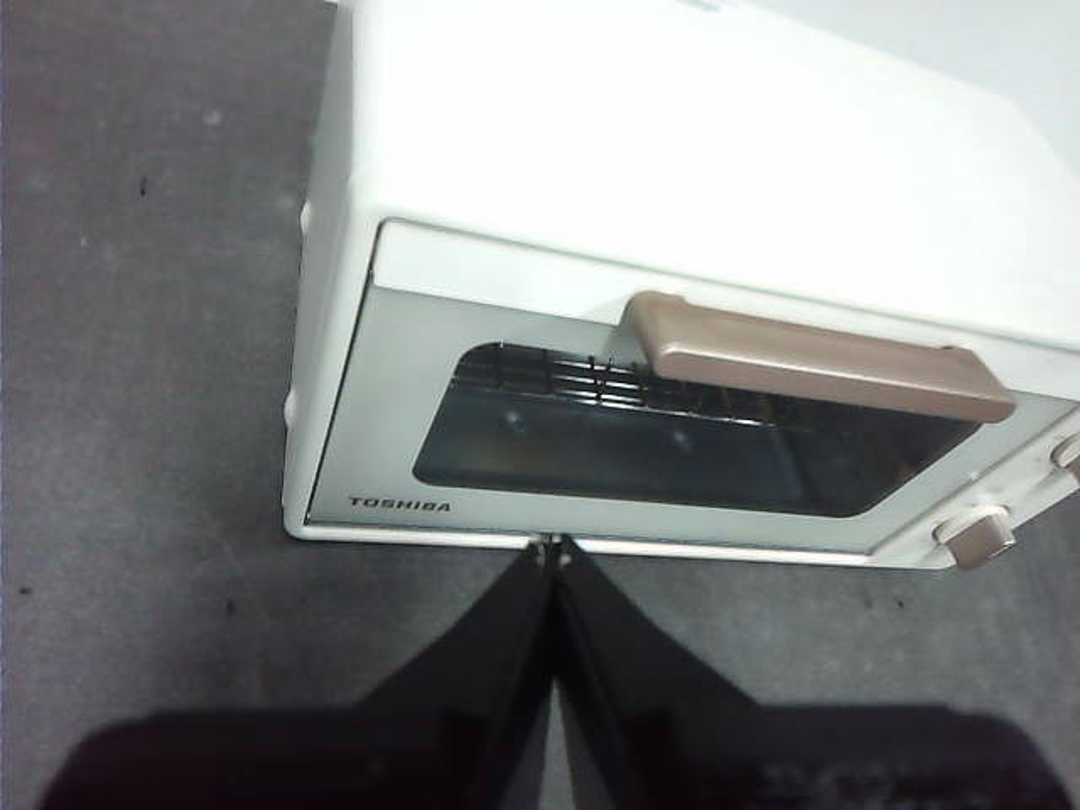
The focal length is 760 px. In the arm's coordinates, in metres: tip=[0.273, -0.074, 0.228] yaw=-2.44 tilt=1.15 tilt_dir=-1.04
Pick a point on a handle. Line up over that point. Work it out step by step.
Handle: at (696, 345)
Going straight down, the gripper lands: below the picture
Offset right in the picture ≈ 0.048 m
Offset up in the picture ≈ 0.096 m
Picture right, in the arm's axes = (cos(yaw), sin(yaw)) = (cos(-2.44), sin(-2.44)) = (-0.764, -0.645)
Picture up, in the arm's axes = (-sin(yaw), cos(yaw)) = (0.645, -0.764)
Move = offset right · picture right + offset up · picture up = 0.048 · (-0.764, -0.645) + 0.096 · (0.645, -0.764) = (0.025, -0.104) m
New position = tip + move = (0.273, -0.074) + (0.025, -0.104) = (0.298, -0.178) m
Distance to move = √(0.025² + (-0.104)²) = 0.107 m
Lined up before moving (within 0.02 m)? 0.107 ≥ 0.02, so no
